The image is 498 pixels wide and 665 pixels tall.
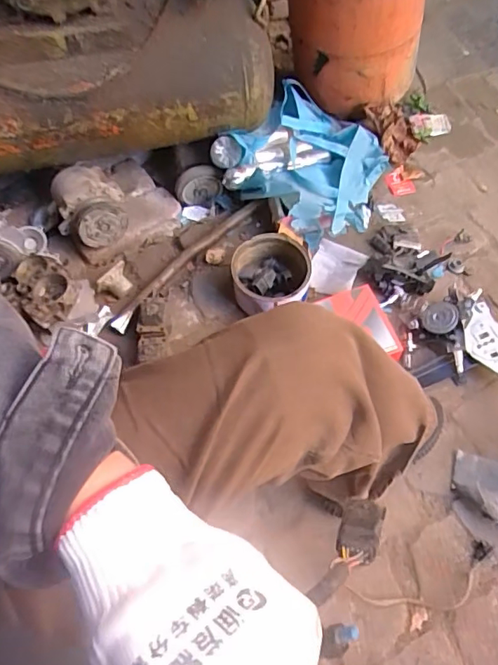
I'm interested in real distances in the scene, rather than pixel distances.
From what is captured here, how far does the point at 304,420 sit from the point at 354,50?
935 mm

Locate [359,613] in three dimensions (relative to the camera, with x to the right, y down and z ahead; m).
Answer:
(0.166, 0.407, 0.795)

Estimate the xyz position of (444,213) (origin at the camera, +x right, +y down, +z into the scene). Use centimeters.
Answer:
(45.5, -27.8, 113.6)

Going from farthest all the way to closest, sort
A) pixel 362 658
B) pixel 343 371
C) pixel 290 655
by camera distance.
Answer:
1. pixel 362 658
2. pixel 343 371
3. pixel 290 655

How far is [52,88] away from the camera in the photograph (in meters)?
0.861

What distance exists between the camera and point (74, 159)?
3.300 feet

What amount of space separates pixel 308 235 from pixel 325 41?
43.3cm

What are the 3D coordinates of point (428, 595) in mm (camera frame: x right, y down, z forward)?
(272, 391, 799)

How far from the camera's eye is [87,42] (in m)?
0.827

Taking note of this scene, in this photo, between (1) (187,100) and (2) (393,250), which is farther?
(2) (393,250)

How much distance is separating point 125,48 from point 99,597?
0.853m

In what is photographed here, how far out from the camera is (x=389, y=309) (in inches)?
40.52

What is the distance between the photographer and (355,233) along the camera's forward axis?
1.118 meters

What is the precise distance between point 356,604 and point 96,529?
0.636 metres

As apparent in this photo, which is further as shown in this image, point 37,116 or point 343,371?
point 37,116

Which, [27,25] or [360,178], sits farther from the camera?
[360,178]

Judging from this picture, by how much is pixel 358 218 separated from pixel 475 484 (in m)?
0.588

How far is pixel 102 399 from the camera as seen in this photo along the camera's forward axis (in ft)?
1.105

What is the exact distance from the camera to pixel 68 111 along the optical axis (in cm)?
88.7

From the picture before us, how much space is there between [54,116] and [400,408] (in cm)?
74.1

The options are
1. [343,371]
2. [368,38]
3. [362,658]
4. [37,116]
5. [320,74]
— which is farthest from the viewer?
[320,74]

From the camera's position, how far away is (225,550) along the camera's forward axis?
0.942 ft

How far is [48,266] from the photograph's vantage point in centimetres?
98.8
